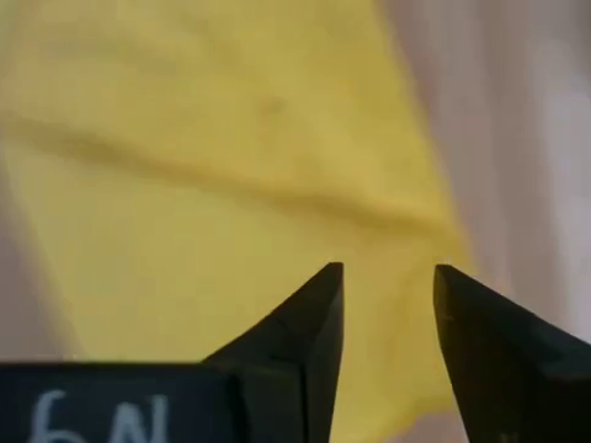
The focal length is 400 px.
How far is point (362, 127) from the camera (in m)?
0.222
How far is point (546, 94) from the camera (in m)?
0.286
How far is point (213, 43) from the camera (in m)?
0.194
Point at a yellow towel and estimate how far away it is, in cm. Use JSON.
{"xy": [209, 142], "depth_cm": 18.9}
